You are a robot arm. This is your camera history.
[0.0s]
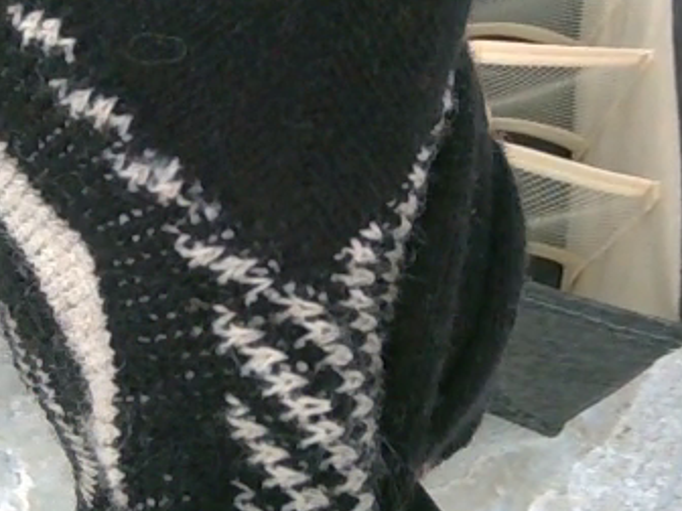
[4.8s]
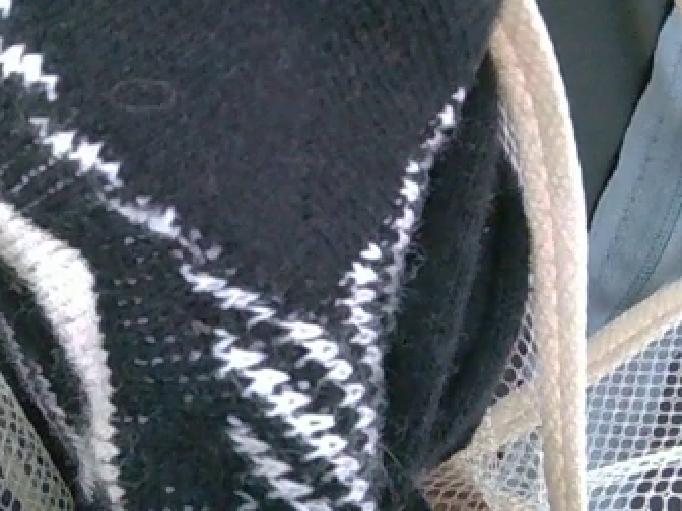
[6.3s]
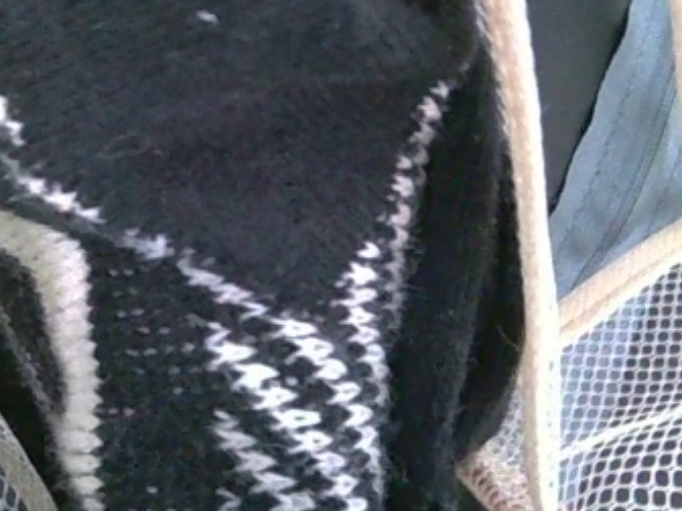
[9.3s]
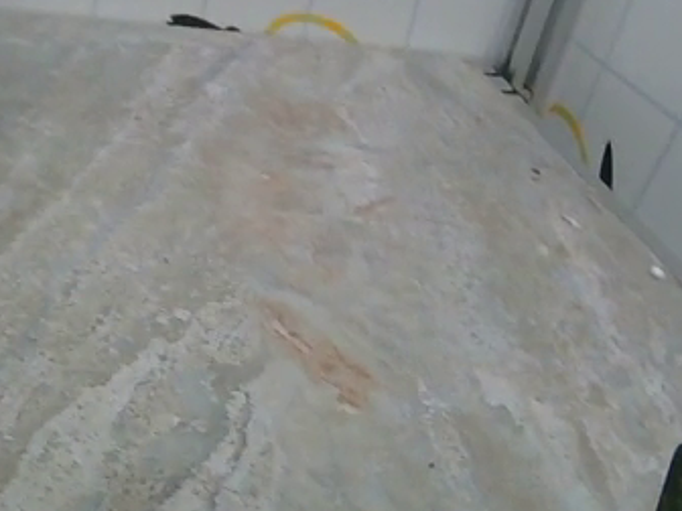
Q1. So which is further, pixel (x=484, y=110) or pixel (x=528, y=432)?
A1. Pixel (x=484, y=110).

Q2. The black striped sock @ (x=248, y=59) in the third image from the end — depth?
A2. The camera is 6.2 cm from the black striped sock @ (x=248, y=59) in the third image from the end.

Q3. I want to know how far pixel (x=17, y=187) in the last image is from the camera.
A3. It's roughly 31.5 cm from the lens.

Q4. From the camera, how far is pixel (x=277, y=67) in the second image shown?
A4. Pixel (x=277, y=67) in the second image shown sits about 6.3 cm away.

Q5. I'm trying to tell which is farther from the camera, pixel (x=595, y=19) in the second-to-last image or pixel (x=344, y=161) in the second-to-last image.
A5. I'd go with pixel (x=595, y=19) in the second-to-last image.

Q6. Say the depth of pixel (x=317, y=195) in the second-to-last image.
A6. 7.6 cm.

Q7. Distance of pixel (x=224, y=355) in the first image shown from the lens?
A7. About 6.5 cm from the camera.

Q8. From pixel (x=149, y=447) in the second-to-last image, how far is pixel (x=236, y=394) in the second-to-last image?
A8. Somewhere around 1.0 cm.

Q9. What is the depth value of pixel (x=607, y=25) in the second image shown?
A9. Somewhere near 14.9 cm.

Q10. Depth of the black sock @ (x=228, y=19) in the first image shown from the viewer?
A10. Close to 6.2 cm.

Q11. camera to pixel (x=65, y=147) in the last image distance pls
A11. The camera is 34.9 cm from pixel (x=65, y=147) in the last image.

